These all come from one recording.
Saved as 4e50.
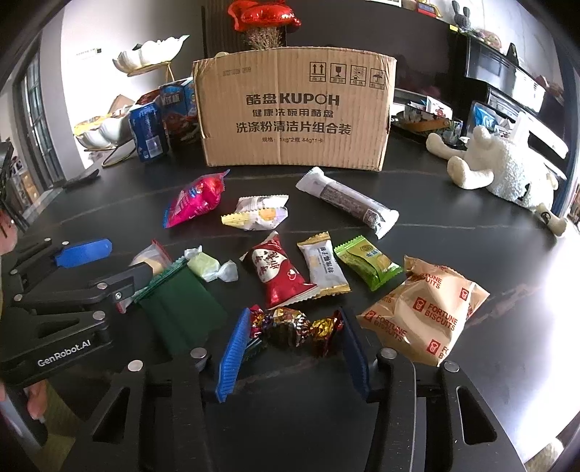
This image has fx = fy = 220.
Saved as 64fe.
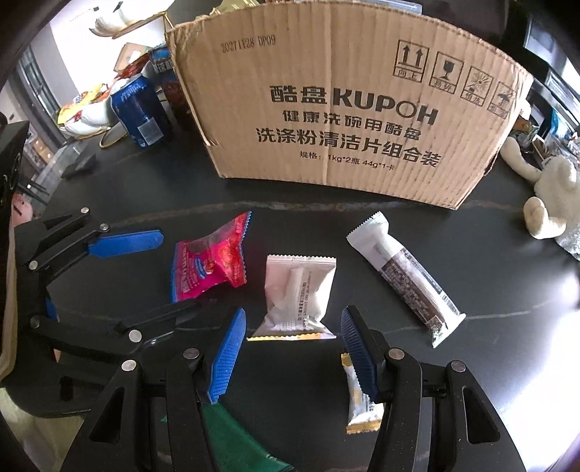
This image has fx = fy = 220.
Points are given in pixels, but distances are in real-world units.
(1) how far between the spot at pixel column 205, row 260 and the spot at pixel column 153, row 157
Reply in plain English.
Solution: Just about 8.7 inches.
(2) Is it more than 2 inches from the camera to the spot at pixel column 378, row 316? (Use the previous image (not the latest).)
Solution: yes
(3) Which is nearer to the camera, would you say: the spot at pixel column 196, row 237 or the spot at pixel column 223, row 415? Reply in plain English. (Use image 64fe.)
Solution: Should be the spot at pixel column 223, row 415.
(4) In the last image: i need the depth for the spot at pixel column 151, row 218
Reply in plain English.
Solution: Approximately 7.9 inches.
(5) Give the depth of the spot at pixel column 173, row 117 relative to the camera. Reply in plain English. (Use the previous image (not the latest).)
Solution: Roughly 13.1 inches.
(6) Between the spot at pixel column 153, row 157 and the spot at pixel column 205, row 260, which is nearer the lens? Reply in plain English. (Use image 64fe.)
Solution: The nearer one is the spot at pixel column 205, row 260.
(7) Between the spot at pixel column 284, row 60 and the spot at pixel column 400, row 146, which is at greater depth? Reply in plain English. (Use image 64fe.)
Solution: I think the spot at pixel column 400, row 146.
